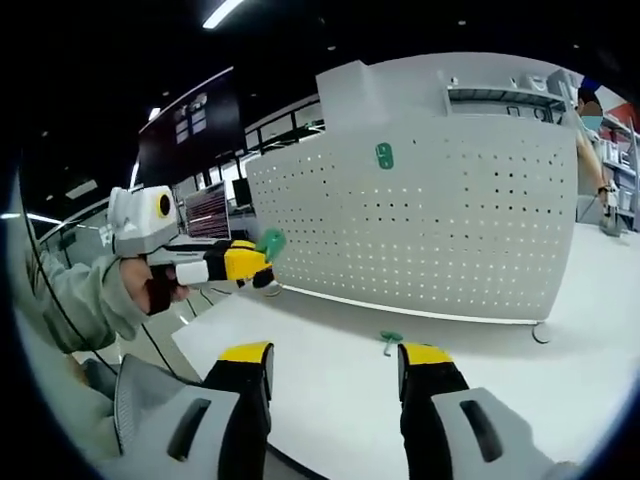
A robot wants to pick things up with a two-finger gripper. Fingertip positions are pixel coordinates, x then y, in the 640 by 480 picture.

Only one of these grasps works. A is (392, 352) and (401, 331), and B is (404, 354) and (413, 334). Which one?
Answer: A

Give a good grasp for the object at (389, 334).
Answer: [[386, 351], [394, 330]]

